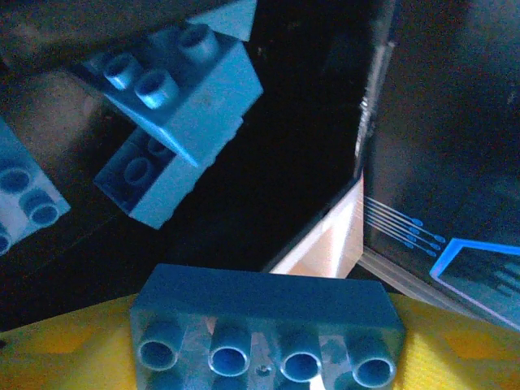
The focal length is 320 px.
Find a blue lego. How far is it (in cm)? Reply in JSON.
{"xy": [267, 318], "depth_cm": 7.2}
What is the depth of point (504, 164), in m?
0.307
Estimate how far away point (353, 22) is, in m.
0.112
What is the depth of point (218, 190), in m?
0.172
